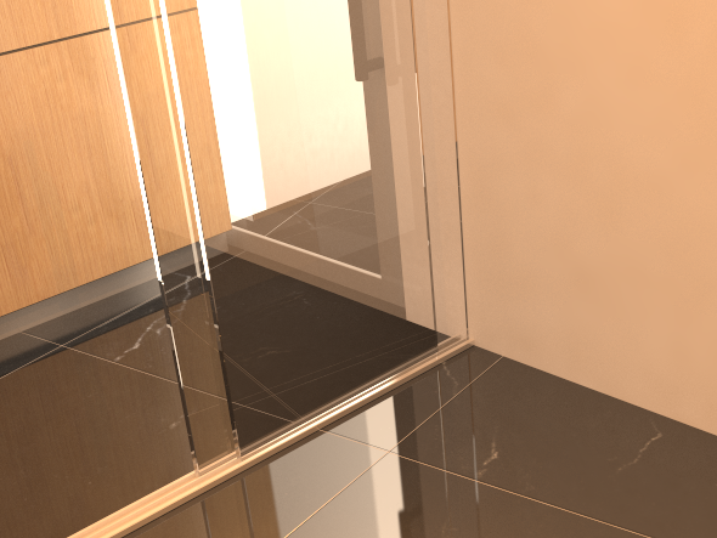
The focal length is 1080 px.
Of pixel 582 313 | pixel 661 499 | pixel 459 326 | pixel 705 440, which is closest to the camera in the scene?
pixel 661 499

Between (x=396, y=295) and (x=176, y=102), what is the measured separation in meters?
0.91

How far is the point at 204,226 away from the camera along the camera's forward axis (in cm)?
251

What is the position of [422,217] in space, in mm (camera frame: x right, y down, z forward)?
(176, -140, 3006)

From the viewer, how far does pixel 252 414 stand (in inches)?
108

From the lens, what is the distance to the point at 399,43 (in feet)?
9.16

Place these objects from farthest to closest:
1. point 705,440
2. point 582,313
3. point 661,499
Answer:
point 582,313 → point 705,440 → point 661,499

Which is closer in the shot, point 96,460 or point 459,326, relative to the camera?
point 96,460

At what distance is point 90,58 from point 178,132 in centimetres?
129

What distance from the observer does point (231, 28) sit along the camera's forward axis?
243 cm

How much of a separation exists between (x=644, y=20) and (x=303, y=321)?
1.09 metres

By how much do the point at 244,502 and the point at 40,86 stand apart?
5.33 ft

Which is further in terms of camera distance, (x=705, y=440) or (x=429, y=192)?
(x=429, y=192)

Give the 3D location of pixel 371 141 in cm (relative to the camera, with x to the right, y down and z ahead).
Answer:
(3, -33, 281)

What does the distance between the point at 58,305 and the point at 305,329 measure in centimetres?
132

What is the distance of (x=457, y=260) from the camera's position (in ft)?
10.3

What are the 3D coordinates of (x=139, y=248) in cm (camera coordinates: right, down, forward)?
(-79, -7, 387)

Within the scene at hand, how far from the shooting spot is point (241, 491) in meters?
2.67

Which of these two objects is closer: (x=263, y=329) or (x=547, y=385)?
(x=263, y=329)

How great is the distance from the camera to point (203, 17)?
238 centimetres

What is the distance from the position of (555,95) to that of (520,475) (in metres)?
0.95

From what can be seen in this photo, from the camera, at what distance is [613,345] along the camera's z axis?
9.39ft

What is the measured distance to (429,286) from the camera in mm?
3093
